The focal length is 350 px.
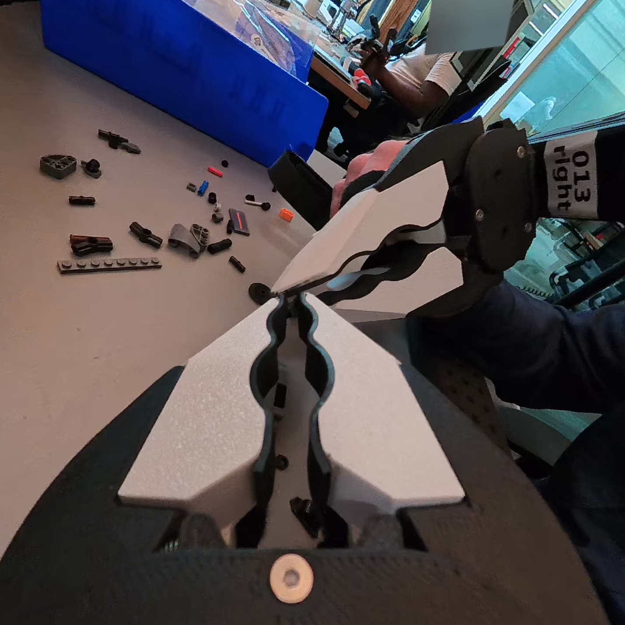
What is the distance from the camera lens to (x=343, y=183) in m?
0.250

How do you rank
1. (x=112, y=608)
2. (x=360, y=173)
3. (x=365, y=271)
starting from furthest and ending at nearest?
(x=360, y=173) > (x=365, y=271) > (x=112, y=608)

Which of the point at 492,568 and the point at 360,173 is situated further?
the point at 360,173

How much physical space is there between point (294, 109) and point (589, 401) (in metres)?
0.452

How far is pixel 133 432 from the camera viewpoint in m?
0.072

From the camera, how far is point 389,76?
5.258 ft

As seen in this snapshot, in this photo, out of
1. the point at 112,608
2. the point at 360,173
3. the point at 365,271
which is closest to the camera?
the point at 112,608

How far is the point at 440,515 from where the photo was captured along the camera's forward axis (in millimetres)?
60

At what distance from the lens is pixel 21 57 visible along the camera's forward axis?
1.048ft

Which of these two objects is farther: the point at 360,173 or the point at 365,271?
the point at 360,173

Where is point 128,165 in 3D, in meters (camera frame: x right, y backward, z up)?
(-0.162, -0.310, 0.128)

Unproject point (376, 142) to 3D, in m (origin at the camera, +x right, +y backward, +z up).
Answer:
(0.331, -1.921, 0.879)

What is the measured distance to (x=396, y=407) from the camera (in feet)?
0.269

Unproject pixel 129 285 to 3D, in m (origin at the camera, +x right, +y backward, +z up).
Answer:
(-0.123, -0.232, 0.017)

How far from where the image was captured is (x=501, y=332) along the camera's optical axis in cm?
36.6

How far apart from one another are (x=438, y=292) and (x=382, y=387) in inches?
4.50

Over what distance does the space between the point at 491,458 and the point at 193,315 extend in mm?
214

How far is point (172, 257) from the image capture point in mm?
270

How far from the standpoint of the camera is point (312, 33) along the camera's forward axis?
59.7 centimetres

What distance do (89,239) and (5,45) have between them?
249 millimetres

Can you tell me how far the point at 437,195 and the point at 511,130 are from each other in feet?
0.182

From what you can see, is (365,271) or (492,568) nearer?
(492,568)

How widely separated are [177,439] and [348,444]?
1.41 inches
